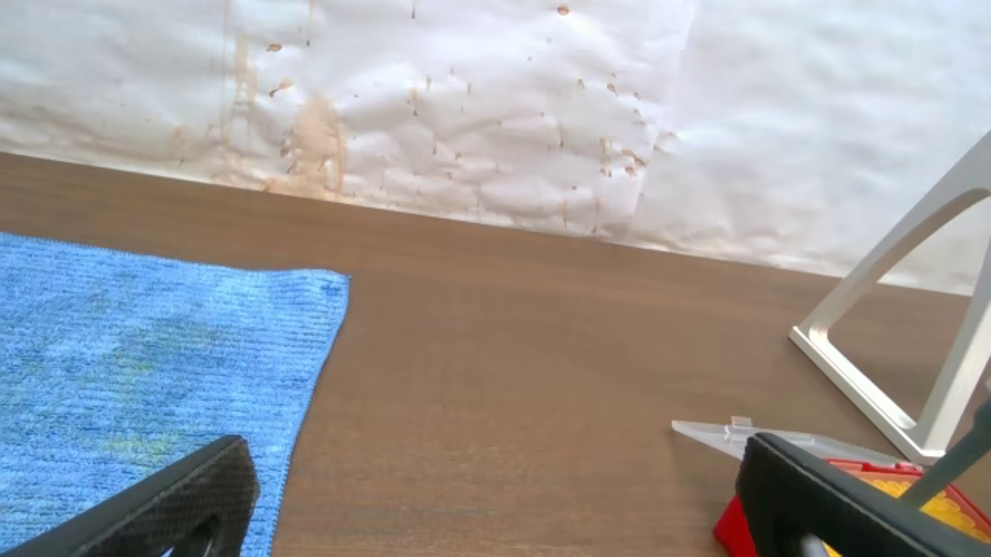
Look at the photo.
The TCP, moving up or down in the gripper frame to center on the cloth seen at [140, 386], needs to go 12.0 cm down.
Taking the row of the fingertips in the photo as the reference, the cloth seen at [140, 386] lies above it.
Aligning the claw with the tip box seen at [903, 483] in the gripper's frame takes 22.7 cm right and 15.3 cm down.
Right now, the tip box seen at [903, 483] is 30.9 cm from the gripper tips.
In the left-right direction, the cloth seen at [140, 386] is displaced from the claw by 22.3 cm left.
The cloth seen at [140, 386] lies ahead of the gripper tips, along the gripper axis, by 16.0 cm.
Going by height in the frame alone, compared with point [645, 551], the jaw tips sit higher.
